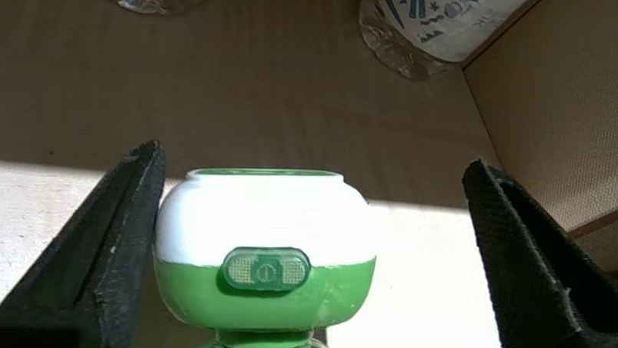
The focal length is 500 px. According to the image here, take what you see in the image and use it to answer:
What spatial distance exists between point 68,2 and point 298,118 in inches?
4.44

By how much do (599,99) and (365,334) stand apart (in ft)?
0.583

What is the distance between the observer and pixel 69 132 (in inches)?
6.86

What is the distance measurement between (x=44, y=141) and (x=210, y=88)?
76 mm

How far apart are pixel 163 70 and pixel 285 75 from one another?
63 millimetres

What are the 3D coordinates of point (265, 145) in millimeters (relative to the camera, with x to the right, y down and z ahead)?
(-19, -12, 218)

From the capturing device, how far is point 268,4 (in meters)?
0.269

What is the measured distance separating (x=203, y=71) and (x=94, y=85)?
0.050 meters

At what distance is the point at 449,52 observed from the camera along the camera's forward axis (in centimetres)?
27.7

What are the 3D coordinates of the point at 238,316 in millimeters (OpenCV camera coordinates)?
(-14, 29, 99)

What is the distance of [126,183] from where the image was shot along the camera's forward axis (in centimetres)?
9.4

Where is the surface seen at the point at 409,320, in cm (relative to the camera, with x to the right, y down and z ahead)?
(4.1, 6.1, 20.8)

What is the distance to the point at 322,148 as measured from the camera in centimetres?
23.4

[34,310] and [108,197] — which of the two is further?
[108,197]

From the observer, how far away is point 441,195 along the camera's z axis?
259mm

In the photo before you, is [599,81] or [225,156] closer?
[225,156]

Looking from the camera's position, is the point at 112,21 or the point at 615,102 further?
the point at 615,102

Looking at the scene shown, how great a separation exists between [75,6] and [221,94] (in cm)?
7.2

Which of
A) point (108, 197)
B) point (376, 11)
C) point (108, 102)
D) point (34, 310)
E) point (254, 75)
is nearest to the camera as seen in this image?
point (34, 310)

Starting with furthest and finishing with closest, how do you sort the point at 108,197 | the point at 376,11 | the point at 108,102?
the point at 376,11
the point at 108,102
the point at 108,197

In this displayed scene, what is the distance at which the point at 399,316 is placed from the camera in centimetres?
20.6

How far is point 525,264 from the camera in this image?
0.092 m

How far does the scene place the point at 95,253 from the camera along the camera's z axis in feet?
0.258
